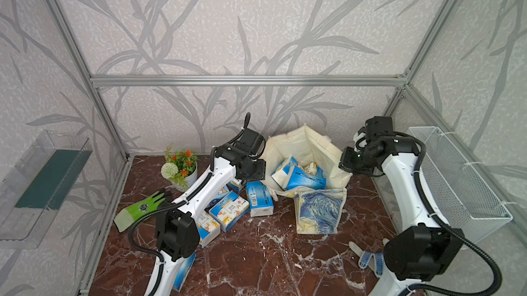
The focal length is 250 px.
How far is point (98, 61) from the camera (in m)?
0.918
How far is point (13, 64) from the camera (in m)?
0.655
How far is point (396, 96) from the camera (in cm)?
100.5
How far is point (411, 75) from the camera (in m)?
0.933
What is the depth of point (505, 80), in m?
0.637
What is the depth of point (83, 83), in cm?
94.0
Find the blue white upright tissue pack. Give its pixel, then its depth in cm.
(259, 197), 97.4 cm
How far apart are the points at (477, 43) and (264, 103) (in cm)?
66.4
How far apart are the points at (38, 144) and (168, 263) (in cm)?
52.3
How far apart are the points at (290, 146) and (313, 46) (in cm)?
36.3
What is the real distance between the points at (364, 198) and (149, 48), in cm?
102.2
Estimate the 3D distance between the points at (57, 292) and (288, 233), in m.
0.805
